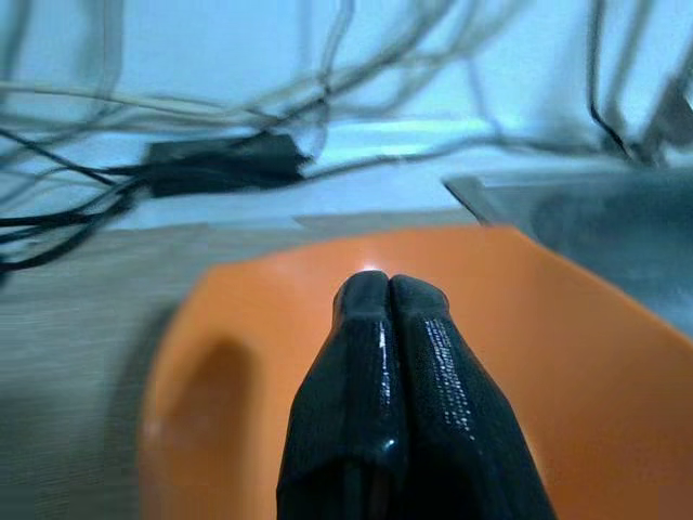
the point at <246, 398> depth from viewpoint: 15.2 centimeters.
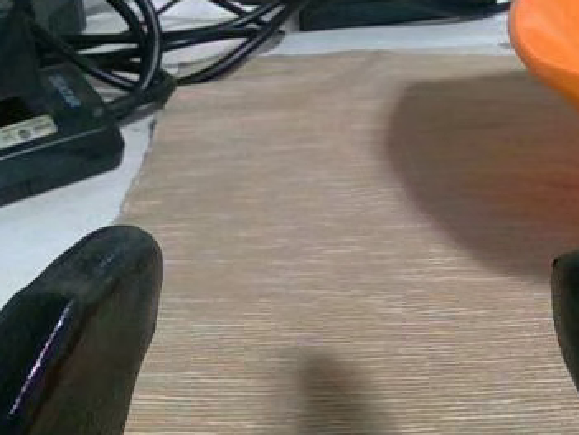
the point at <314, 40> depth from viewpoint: 41.6 centimeters.
